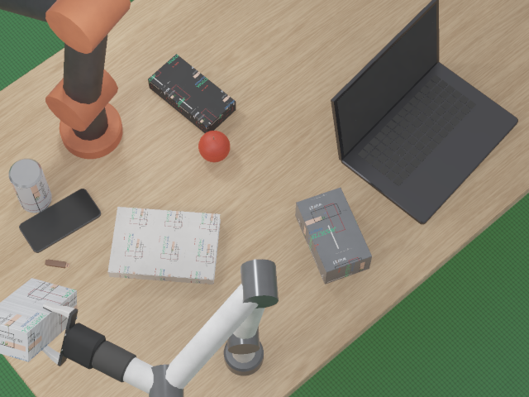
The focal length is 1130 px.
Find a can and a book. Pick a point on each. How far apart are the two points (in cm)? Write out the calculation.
Can: pixel (30, 185), depth ≈ 220.7 cm
Book: pixel (164, 246), depth ≈ 225.4 cm
Difference in the image plane ≈ 28.6 cm
Depth difference = 225.4 - 220.7 = 4.7 cm
Straight-line distance = √(difference in the image plane² + depth difference²) = √(28.6² + 4.7²) = 29.0 cm
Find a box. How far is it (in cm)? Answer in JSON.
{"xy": [31, 318], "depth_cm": 188.9}
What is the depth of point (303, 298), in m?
2.23
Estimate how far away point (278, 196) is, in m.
2.33
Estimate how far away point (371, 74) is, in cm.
225.0
